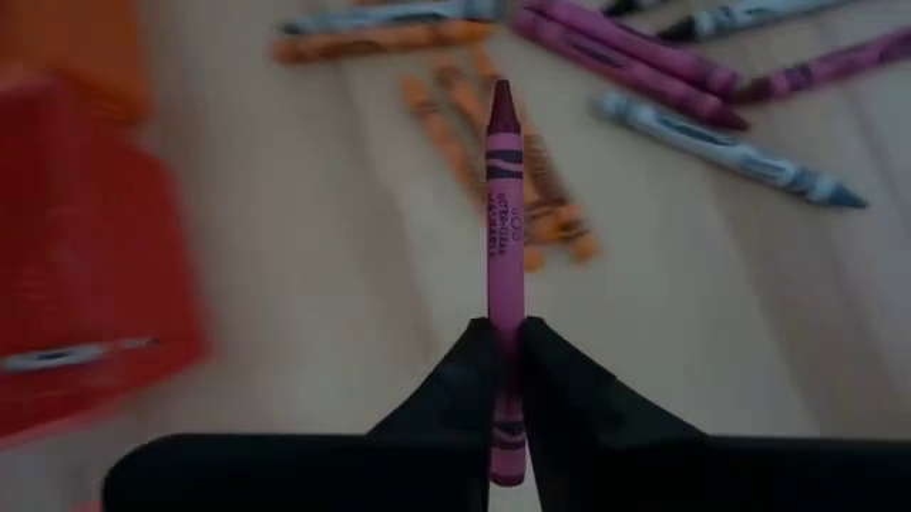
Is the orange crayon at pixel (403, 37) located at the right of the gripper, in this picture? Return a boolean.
false
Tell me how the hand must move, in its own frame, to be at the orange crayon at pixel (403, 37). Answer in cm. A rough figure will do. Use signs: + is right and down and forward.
(-3, -7, 10)
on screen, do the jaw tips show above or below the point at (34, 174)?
below
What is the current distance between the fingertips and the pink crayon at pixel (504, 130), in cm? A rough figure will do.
5
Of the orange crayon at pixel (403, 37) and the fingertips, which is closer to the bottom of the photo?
the fingertips
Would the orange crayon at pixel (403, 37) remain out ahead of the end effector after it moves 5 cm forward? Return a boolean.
true
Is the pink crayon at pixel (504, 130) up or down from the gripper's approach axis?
up
